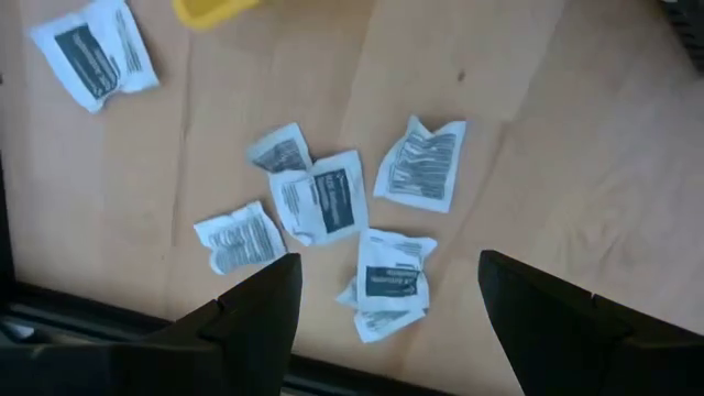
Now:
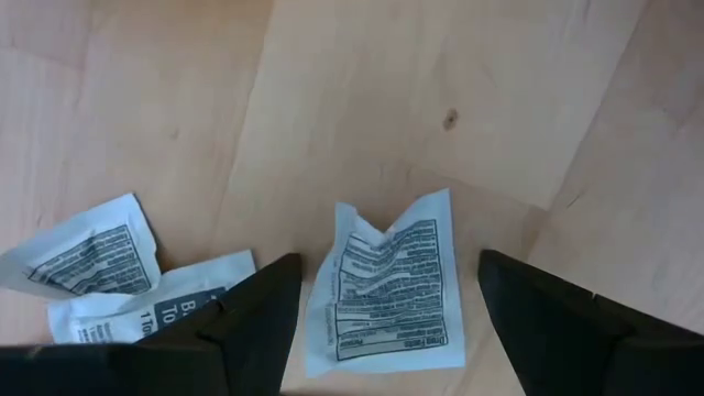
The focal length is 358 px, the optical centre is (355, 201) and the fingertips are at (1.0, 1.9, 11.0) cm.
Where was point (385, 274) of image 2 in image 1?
[423, 156]
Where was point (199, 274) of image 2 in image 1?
[332, 162]
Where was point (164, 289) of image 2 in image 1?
[316, 169]
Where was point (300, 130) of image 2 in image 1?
[384, 85]
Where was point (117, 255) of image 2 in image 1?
[290, 153]
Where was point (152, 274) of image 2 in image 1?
[307, 162]
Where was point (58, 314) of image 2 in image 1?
[272, 180]
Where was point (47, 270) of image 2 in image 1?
[260, 161]
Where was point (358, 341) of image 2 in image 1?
[401, 186]
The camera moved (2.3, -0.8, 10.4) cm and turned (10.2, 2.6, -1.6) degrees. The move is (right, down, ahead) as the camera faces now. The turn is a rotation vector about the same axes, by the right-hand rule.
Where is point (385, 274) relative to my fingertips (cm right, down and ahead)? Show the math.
Match in image 1: (423, 156)
Lens distortion: small
With the camera's turn undone = (423, 156) rotated by (-10.2, -2.6, 1.6) degrees = (406, 222)
Shift in y = 222 - 274 = -52 px
Pixels from centre = 222 - 201 = 21 px
Depth = (focal length * move down - pixels from centre * move ahead) / shift = (358 * (-0.8) - 21 * 10.4) / (-52) = (-286.4 - 218.4) / (-52) = -504.8 / (-52) = 9.7 cm
Right of the camera = (x - centre x) * depth / focal length = (385 - 355) * 9.7 / 358 = 0.8 cm
Down from the camera = (y - centre y) * depth / focal length = (274 - 201) * 9.7 / 358 = 2.0 cm
Offset = (right, down, depth) - fingertips = (0.8, 2.0, 9.7) - (1.0, 1.9, 11.0) = (-0.2, 0.1, -1.3) cm
Between the fingers? yes
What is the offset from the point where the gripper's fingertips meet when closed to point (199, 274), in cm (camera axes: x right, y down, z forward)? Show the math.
Match in image 1: (332, 162)
Lens distortion: small
With the camera's turn undone = (332, 162) rotated by (-10.2, -2.6, 1.6) degrees = (316, 225)
Shift in x = 316 - 199 = 117 px
Pixels from centre = 316 - 355 = -39 px
Depth = (focal length * move right - pixels from centre * move ahead) / shift = (358 * 2.3 - (-39) * 10.4) / 117 = (823.4 - (-405.6)) / 117 = 1229 / 117 = 10.5 cm
Right of the camera = (x - centre x) * depth / focal length = (199 - 355) * 10.5 / 358 = -4.6 cm
Down from the camera = (y - centre y) * depth / focal length = (274 - 201) * 10.5 / 358 = 2.1 cm
Offset = (right, down, depth) - fingertips = (-4.6, 2.1, 10.5) - (1.0, 1.9, 11.0) = (-5.6, 0.2, -0.5) cm
Between the fingers? no
